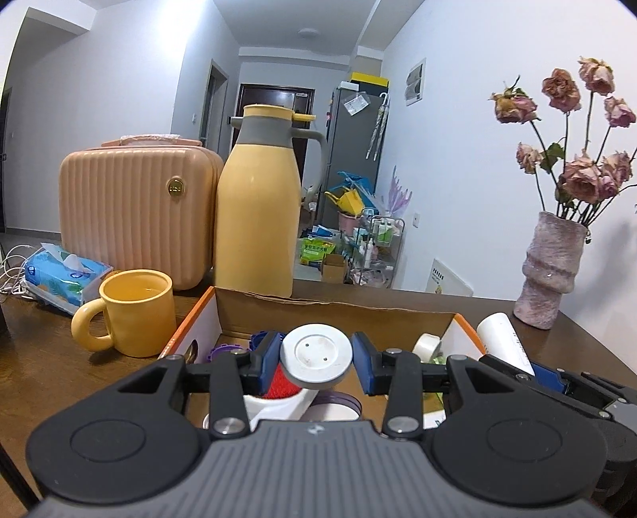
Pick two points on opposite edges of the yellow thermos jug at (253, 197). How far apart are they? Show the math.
True size ≈ 13.3 cm
Opposite edges: (217, 189), (300, 207)
Size in pixels = √((300 − 217)² + (207 − 189)²) = 85 px
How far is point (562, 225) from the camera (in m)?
0.436
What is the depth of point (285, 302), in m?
0.363
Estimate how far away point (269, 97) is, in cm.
410.7
